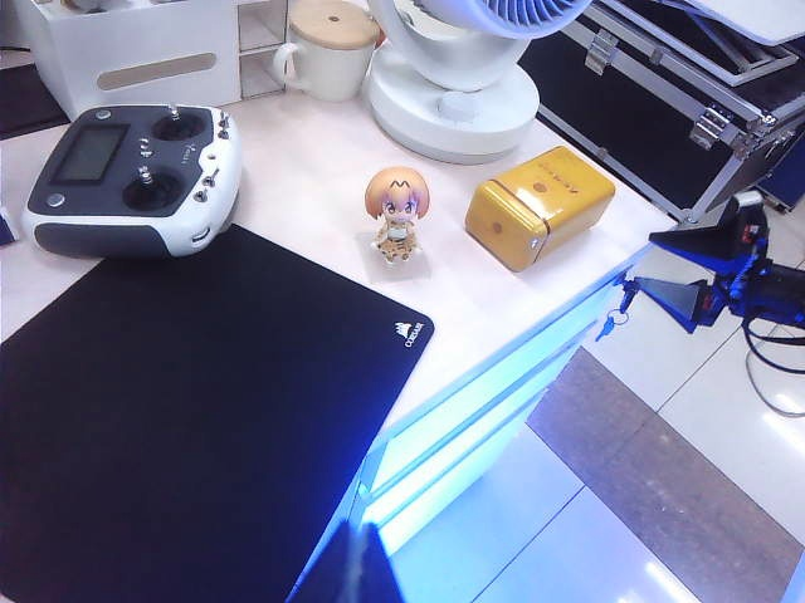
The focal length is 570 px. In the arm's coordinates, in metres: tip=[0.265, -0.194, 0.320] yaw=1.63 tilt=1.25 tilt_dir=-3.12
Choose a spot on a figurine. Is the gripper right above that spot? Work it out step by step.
Figurine: at (398, 195)
Where the gripper would land: below the picture
Offset right in the picture ≈ 0.017 m
Offset up in the picture ≈ 0.348 m
Picture right, in the arm's axes = (cos(yaw), sin(yaw)) = (cos(1.63), sin(1.63)) = (-0.059, 0.998)
Picture up, in the arm's axes = (-sin(yaw), cos(yaw)) = (-0.998, -0.059)
Move = offset right * picture right + offset up * picture up = 0.017 * (-0.059, 0.998) + 0.348 * (-0.998, -0.059) = (-0.348, -0.004) m
New position = tip + move = (0.265, -0.194) + (-0.348, -0.004) = (-0.083, -0.198) m
Length of the move = sqrt((-0.348)^2 + (-0.004)^2) = 0.348 m
Lined up (within 0.02 m)? 0.348 >= 0.02, so no
